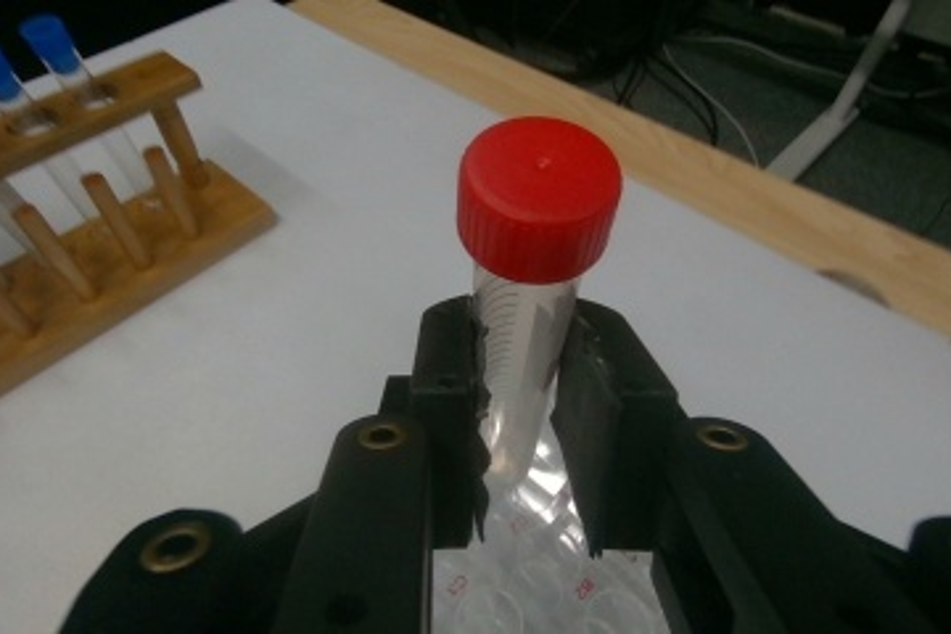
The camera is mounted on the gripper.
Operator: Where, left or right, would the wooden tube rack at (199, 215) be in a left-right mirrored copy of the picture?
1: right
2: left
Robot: 1
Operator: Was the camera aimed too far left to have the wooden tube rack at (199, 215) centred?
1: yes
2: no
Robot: 2
